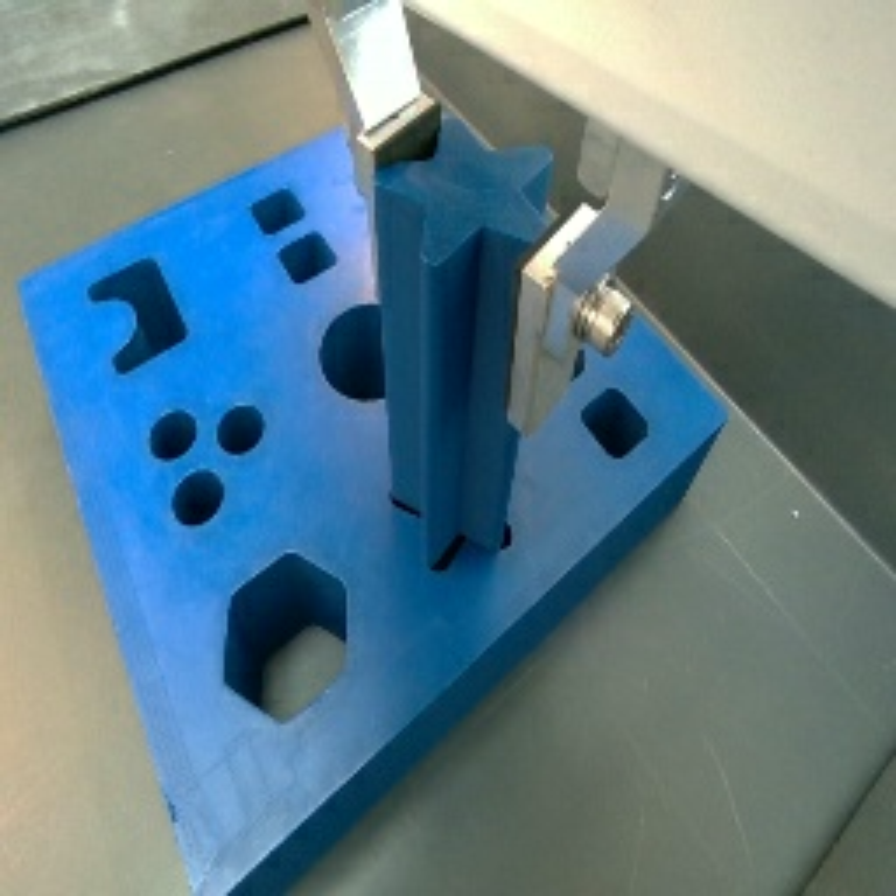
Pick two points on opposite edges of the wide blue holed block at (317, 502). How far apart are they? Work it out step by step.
True span: about 23.9 cm
Opposite edges: (76, 256), (493, 681)
Span in pixels = sqrt((493 - 76)^2 + (681 - 256)^2) = 595 px
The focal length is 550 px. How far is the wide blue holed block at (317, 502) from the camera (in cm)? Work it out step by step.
Distance = focal length * true span / span in pixels = 550 * 23.9 / 595 = 22.1 cm
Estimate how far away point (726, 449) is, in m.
0.28
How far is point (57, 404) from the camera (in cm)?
21.8
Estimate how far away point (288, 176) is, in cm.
28.8
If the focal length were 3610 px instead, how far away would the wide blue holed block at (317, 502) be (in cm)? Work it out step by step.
Distance = focal length * true span / span in pixels = 3610 * 23.9 / 595 = 145.0 cm
